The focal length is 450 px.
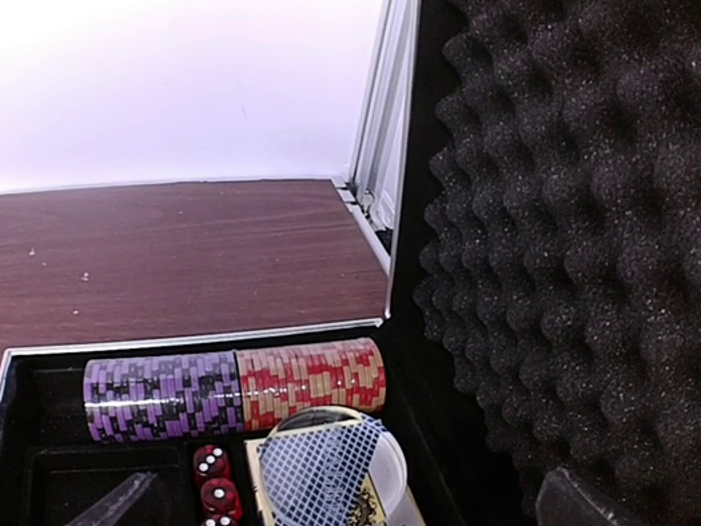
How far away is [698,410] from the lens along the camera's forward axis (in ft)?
0.25

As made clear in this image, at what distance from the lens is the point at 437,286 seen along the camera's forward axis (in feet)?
0.67

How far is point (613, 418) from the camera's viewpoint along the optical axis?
0.10 meters

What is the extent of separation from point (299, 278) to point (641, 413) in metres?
0.25

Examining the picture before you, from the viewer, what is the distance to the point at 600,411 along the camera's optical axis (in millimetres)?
112

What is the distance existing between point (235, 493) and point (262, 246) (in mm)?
207

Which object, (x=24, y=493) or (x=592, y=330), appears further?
(x=24, y=493)

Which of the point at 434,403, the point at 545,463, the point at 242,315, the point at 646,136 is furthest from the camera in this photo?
the point at 242,315

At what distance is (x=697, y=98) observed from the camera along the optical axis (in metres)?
0.07

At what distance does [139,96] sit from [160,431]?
0.32 meters

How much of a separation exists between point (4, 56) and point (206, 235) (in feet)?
0.85

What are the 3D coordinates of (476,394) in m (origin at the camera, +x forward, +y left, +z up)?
(0.187, -0.055, -0.057)

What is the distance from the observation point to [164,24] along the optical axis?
13.20 inches

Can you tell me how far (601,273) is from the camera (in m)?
0.10

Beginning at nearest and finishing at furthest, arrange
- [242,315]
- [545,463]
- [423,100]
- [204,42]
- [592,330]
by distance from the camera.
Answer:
1. [592,330]
2. [545,463]
3. [423,100]
4. [242,315]
5. [204,42]

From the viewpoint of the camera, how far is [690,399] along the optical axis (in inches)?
3.14

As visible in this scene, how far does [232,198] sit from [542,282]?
313 mm

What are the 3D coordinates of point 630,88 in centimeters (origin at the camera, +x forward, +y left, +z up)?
(8.3, -6.3, 3.9)

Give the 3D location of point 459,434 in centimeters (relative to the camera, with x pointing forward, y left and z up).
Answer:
(18.3, -4.8, -7.4)

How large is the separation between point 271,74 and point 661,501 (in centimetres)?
42.1

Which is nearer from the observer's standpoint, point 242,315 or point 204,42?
point 242,315

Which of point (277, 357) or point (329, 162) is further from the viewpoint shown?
point (329, 162)

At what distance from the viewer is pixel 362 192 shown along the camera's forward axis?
449mm
